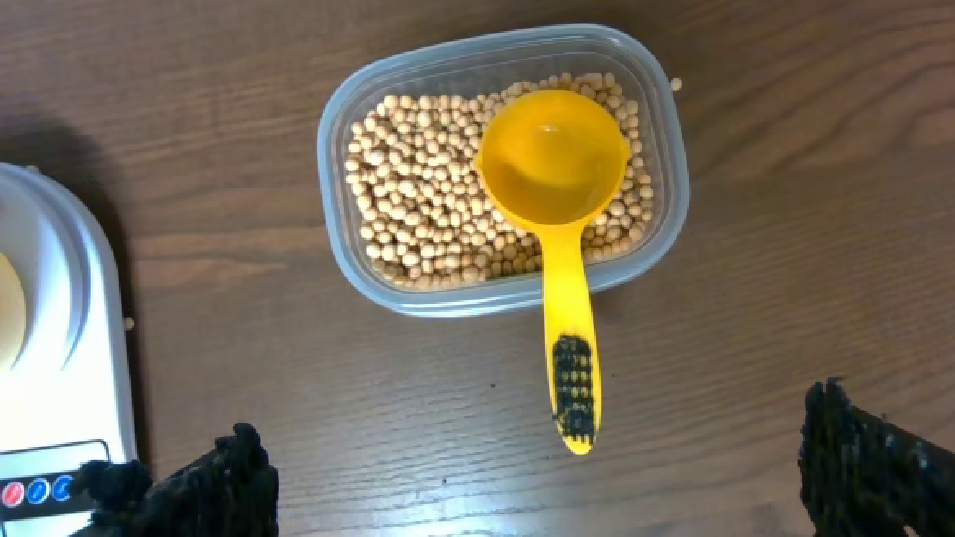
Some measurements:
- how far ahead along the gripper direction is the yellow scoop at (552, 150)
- 178 millimeters
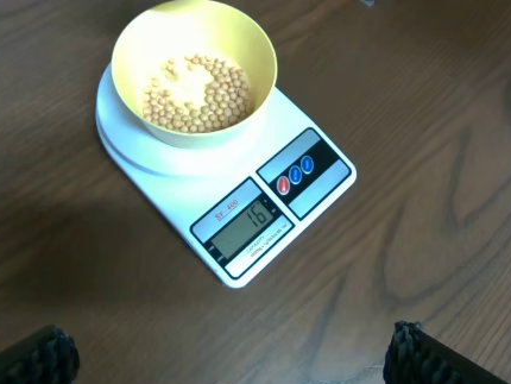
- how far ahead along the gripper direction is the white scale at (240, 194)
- 221 millimeters
